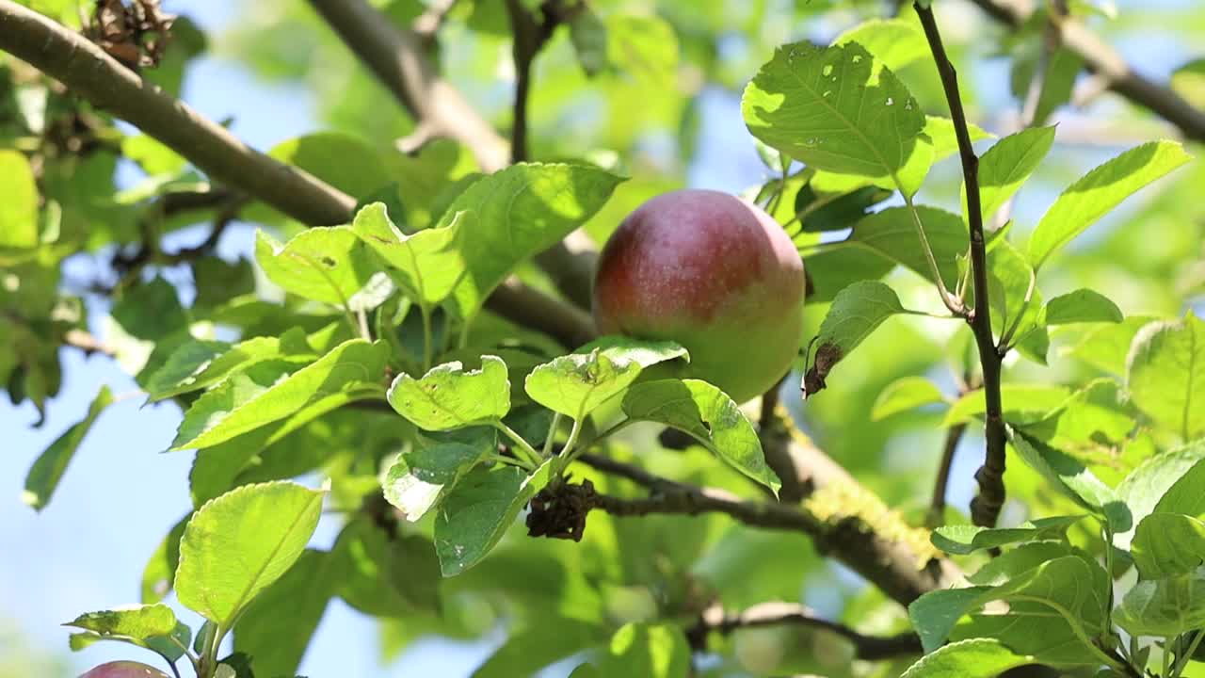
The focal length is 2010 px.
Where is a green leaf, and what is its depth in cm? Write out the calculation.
Pixel: (282, 393)
Edges: (176, 433), (386, 351)
Apparent size = √((386 − 176)² + (433 − 351)²) = 225 px
True size ≈ 6.9 cm
Distance = focal length × true size / apparent size = 2010 × 6.9 / 225 = 61.6 cm
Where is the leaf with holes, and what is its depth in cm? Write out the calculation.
Pixel: (833, 110)
Edges: (753, 81), (915, 138)
Apparent size = √((915 − 753)² + (138 − 81)²) = 172 px
True size ≈ 5.2 cm
Distance = focal length × true size / apparent size = 2010 × 5.2 / 172 = 60.8 cm
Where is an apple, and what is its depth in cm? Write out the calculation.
Pixel: (705, 286)
Edges: (618, 228), (796, 348)
Apparent size = √((796 − 618)² + (348 − 228)²) = 215 px
True size ≈ 6.9 cm
Distance = focal length × true size / apparent size = 2010 × 6.9 / 215 = 64.5 cm
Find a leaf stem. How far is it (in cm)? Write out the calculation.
Pixel: (932, 260)
Edges: (898, 180), (956, 315)
Apparent size = √((956 − 898)² + (315 − 180)²) = 147 px
True size ≈ 4.5 cm
Distance = focal length × true size / apparent size = 2010 × 4.5 / 147 = 61.5 cm
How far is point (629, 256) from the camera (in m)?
0.66
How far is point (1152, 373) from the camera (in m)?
0.70
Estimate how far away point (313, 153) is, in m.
0.78
